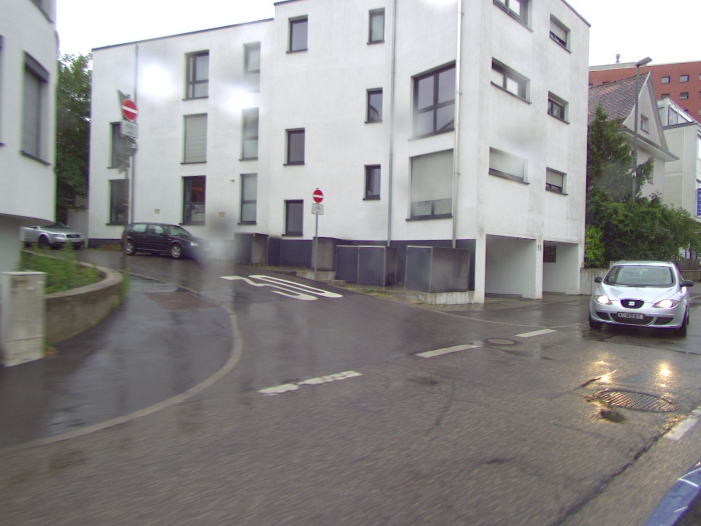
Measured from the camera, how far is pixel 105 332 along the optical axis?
6647mm

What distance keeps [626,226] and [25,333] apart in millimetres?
22119

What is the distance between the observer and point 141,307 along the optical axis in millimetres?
7816

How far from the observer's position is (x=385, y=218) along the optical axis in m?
16.9

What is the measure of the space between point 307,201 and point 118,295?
1085 cm

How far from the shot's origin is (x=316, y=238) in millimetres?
15041

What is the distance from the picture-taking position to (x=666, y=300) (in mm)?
9339

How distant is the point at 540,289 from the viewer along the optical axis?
16.9 meters

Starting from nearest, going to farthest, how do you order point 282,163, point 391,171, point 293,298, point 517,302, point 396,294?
point 293,298, point 396,294, point 517,302, point 391,171, point 282,163

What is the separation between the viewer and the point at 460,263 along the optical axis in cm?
1337

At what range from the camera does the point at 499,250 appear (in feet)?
59.0

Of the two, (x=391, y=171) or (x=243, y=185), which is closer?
(x=391, y=171)

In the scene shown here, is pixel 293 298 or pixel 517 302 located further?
pixel 517 302

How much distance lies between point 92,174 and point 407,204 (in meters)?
16.7

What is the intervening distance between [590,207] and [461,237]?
34.3 feet

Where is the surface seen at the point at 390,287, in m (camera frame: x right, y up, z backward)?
(1.17, -0.70, -13.23)

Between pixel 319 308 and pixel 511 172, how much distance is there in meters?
9.50

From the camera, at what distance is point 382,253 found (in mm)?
14611

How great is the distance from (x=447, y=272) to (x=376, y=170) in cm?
866

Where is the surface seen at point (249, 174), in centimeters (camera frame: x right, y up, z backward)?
(-457, 384, -2004)

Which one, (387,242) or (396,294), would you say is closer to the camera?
(396,294)

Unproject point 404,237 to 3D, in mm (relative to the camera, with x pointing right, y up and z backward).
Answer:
(1930, 878, -16269)

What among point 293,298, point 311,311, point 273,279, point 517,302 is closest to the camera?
point 311,311
